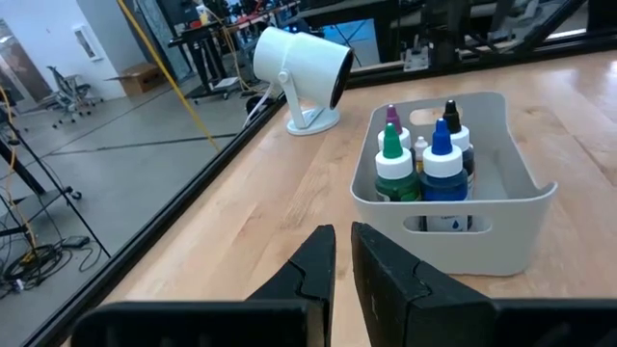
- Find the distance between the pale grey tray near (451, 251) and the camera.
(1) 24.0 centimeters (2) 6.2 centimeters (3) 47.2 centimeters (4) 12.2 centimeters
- (1)
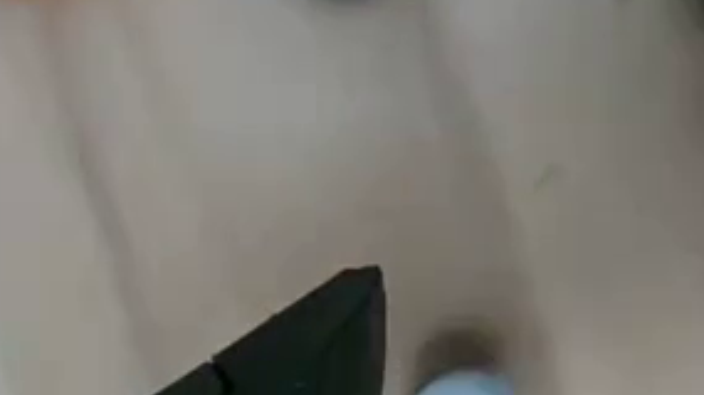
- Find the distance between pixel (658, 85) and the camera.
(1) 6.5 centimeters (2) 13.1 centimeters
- (2)
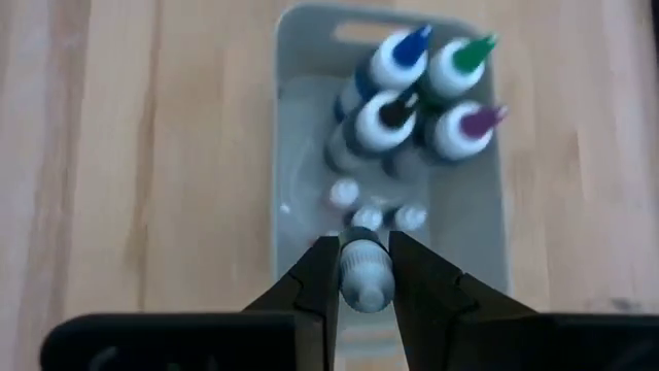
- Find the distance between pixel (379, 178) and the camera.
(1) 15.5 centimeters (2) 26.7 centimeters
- (2)
